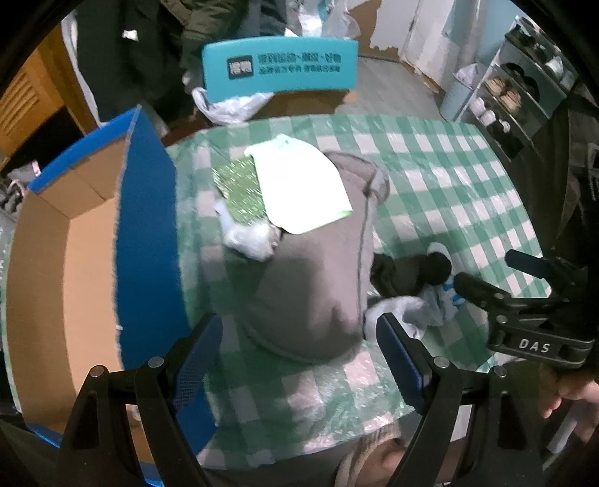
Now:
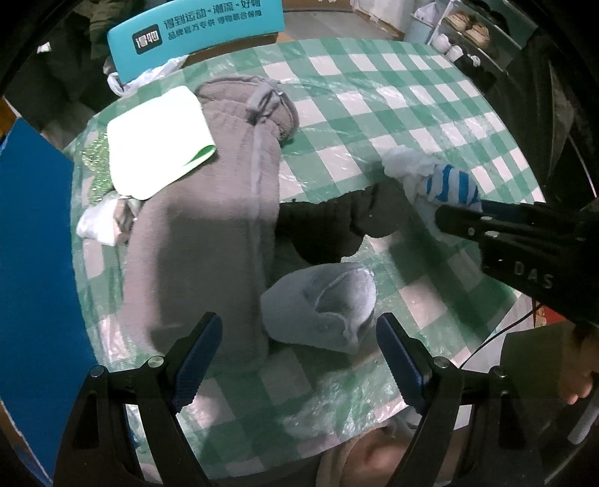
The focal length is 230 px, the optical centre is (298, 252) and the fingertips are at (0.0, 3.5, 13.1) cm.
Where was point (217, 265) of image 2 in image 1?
[341, 290]
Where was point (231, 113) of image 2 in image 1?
[352, 183]
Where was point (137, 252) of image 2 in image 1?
[283, 271]
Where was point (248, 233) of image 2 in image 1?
[359, 272]
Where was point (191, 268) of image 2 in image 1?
[325, 289]
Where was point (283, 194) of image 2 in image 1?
[373, 247]
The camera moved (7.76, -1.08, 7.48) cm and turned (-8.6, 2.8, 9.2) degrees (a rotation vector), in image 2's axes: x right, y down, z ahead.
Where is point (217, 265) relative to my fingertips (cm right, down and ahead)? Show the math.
Same point in image 1: (341, 290)
Lens distortion: small
Corrected for the turn = (341, 290) rotated by (8.6, -2.8, -9.2) degrees = (332, 249)
Disparity in x = 332 - 217 = 115 px
Pixels from centre = 332 - 298 = 34 px
Depth = (focal length * move right - pixels from centre * move ahead) / disparity = (230 * 7.76 - 34 * 7.48) / 115 = (1784.8 - 254.32) / 115 = 1530.48 / 115 = 13.3 cm
Right of the camera ≈ -4.9 cm
Down from the camera ≈ 0.8 cm
From the fingertips = (right, down, depth) - fingertips = (-4.9, 0.8, 13.3) - (0.0, 3.5, 13.1) = (-4.9, -2.7, 0.2) cm
Between the fingers? no
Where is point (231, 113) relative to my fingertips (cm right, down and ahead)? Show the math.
Same point in image 1: (352, 183)
Lens distortion: too large to triangulate
Estimated depth ≈ 13.4 cm
Right of the camera ≈ -4.6 cm
Down from the camera ≈ -9.7 cm
From the fingertips = (right, down, depth) - fingertips = (-4.6, -9.7, 13.4) - (0.0, 3.5, 13.1) = (-4.6, -13.2, 0.3) cm
Between the fingers? no
